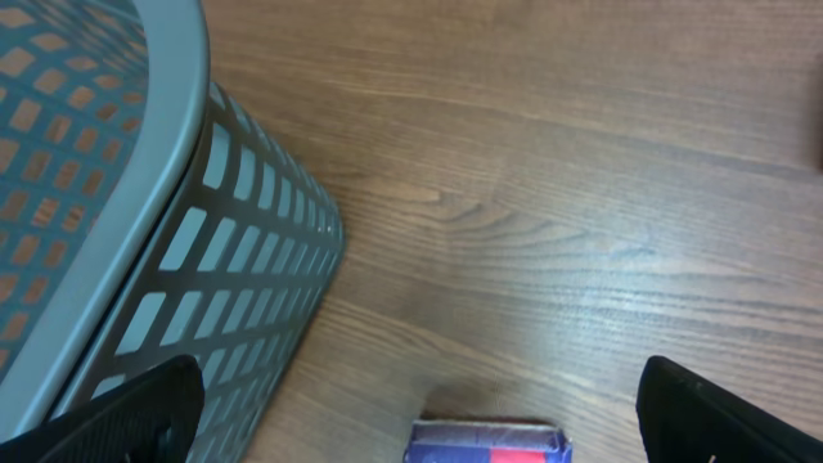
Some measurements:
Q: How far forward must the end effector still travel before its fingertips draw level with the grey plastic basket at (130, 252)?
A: 1.4 in.
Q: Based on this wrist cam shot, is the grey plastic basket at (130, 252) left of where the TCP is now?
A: Yep.
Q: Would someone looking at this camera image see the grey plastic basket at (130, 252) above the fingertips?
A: Yep.
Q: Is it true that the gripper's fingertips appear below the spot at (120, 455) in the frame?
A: Nope.
